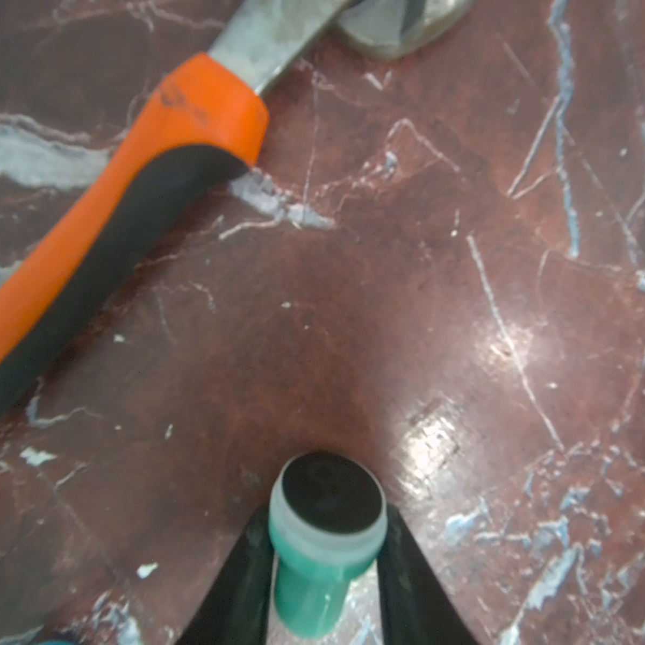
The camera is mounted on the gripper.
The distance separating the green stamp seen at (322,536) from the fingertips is 2.3 cm.
